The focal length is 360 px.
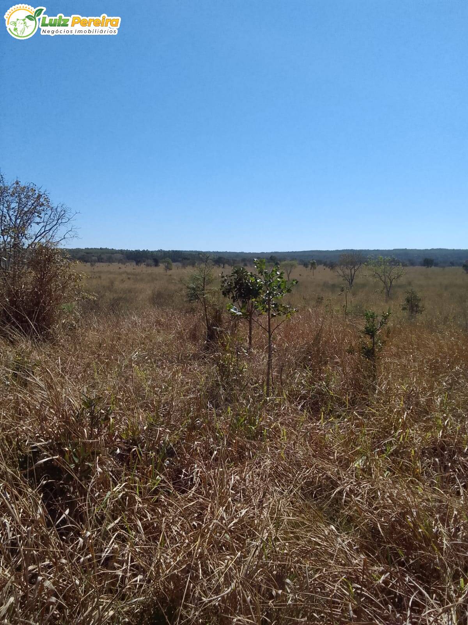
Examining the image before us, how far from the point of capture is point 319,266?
52.8 m

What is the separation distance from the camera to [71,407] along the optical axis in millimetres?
2564

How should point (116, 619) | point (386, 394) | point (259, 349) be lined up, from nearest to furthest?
1. point (116, 619)
2. point (386, 394)
3. point (259, 349)

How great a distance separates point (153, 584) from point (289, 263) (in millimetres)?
26854

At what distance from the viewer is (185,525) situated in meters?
2.04

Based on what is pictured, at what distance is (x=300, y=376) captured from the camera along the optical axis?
430cm

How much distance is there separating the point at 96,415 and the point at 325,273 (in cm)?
3769

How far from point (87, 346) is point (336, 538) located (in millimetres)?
4034

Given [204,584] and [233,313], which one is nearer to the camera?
[204,584]

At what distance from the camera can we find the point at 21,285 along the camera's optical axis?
5.92 metres

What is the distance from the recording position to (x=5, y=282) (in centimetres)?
593

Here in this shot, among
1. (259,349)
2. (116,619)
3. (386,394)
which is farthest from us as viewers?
(259,349)

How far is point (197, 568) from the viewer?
1.76m

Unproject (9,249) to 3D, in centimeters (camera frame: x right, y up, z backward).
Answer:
(-410, 115, -653)

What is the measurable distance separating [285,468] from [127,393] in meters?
1.53

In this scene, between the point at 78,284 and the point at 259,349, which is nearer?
the point at 259,349

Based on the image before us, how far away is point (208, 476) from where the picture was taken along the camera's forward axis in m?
2.44

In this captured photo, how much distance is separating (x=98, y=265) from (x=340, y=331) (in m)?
40.5

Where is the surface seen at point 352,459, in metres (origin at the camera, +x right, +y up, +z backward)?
(0.91, -1.13, -2.74)

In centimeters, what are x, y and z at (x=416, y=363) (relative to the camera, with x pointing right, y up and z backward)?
(240, -67, -469)

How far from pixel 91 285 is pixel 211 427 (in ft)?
50.4

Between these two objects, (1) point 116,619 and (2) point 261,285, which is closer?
(1) point 116,619

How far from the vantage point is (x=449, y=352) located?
16.1 ft
